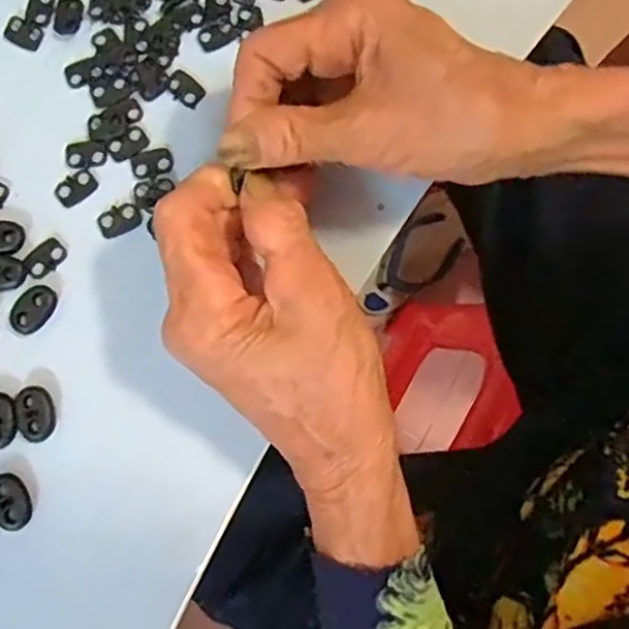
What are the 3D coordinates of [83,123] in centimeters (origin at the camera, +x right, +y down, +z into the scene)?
(-10.5, -8.6, 29.6)

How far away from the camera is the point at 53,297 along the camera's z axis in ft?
0.94

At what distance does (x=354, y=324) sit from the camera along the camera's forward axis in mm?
243

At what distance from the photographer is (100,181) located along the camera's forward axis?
296 mm

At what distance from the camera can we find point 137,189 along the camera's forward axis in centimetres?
29.5

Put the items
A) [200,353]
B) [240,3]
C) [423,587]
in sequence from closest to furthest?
1. [200,353]
2. [423,587]
3. [240,3]

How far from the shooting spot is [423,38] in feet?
0.76

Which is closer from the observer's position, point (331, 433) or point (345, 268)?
point (331, 433)

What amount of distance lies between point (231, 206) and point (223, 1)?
0.385ft

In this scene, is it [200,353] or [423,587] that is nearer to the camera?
[200,353]

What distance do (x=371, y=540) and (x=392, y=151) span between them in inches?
5.47

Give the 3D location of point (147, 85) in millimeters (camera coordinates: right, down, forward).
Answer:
(-77, -105, 300)

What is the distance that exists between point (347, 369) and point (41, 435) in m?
0.13

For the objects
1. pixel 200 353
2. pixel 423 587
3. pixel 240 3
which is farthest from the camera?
pixel 240 3

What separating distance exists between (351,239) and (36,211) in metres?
0.14

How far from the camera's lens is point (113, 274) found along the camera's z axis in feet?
0.95

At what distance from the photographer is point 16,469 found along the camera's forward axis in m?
0.28

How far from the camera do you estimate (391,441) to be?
252 millimetres

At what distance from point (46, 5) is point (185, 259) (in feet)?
0.55

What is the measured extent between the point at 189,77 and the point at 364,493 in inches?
7.62

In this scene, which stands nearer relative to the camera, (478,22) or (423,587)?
(423,587)

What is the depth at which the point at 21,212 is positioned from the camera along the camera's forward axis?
0.29 metres

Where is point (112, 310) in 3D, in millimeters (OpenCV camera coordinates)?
(-87, -2, 288)
